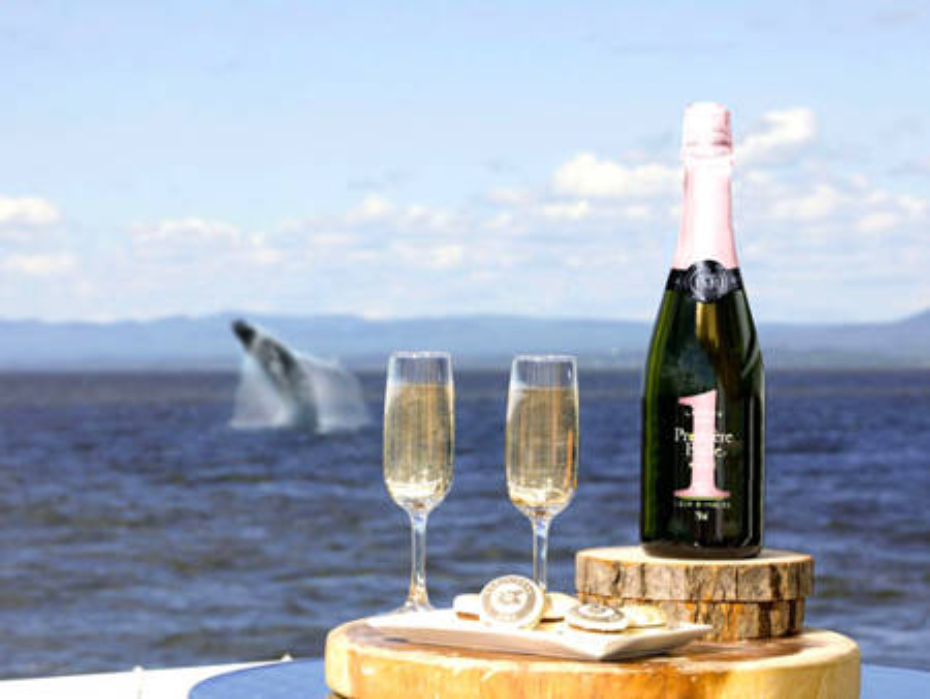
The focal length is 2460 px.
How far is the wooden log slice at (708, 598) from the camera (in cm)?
169.4
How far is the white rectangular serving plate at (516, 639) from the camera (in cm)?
160.3
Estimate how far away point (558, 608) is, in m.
1.64
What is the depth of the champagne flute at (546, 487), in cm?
170.8
